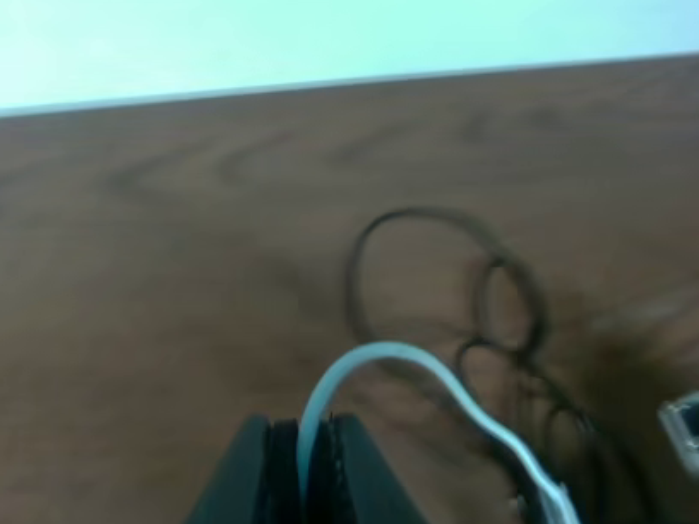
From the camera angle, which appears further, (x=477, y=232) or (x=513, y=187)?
(x=513, y=187)

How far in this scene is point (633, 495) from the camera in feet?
1.232

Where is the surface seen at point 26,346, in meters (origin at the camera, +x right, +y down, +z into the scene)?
(-0.220, 0.058, 0.362)

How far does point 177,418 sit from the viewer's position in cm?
35.3

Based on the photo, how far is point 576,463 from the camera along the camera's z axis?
0.382m

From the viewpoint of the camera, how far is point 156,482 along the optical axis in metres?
0.330

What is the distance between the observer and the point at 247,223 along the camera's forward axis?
1.473 ft

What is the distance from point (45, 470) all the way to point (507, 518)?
28.4cm

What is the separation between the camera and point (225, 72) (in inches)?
20.61

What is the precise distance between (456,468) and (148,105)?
40.8 centimetres

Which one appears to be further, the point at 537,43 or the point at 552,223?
the point at 537,43

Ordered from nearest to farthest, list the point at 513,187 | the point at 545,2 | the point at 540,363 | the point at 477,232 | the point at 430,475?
1. the point at 430,475
2. the point at 540,363
3. the point at 477,232
4. the point at 513,187
5. the point at 545,2

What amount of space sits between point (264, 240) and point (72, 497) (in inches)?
8.72

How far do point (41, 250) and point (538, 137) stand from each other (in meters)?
0.463

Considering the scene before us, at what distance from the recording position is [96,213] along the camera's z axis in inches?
16.96

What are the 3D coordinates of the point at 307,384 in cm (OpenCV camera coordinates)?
(-2.9, 8.3, 38.2)

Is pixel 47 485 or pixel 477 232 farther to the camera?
pixel 477 232

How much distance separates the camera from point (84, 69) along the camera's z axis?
18.73 inches

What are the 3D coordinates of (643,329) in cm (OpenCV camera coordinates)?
(22.6, 5.2, 45.1)

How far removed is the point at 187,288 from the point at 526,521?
27.4 centimetres

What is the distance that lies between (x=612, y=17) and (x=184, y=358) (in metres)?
0.570

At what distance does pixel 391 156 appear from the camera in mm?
518

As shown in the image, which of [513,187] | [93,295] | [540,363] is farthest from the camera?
[513,187]
